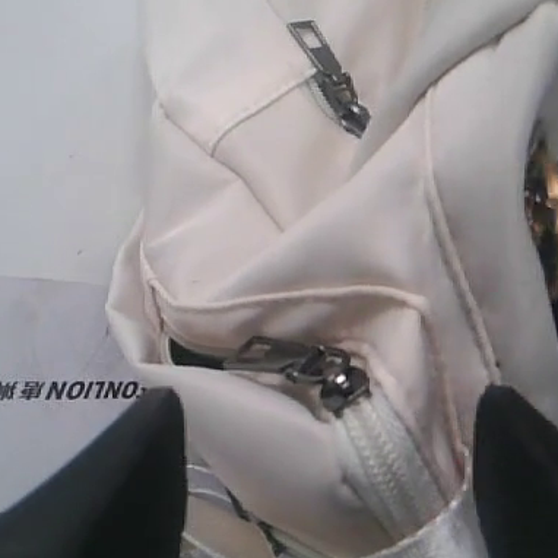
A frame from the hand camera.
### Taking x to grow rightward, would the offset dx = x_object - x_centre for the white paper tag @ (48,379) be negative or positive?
negative

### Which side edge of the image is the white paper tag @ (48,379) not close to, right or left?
right

